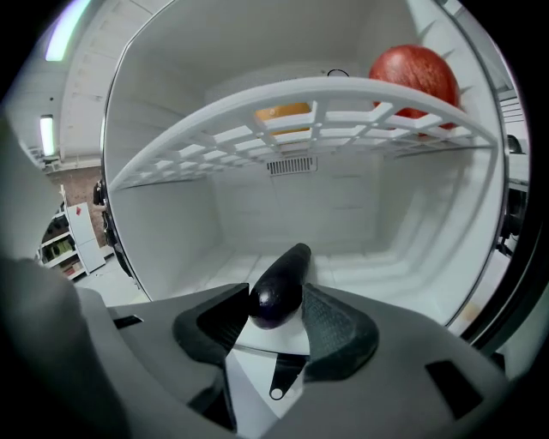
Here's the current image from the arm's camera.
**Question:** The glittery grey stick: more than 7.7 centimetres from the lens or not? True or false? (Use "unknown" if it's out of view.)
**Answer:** unknown

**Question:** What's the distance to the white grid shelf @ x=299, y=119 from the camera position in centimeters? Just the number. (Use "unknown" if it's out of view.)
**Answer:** 6

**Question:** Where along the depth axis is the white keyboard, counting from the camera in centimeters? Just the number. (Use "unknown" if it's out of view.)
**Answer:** unknown

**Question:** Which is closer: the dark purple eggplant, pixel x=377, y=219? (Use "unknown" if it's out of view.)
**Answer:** dark purple eggplant

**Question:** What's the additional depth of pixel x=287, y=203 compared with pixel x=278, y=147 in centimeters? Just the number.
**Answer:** 13

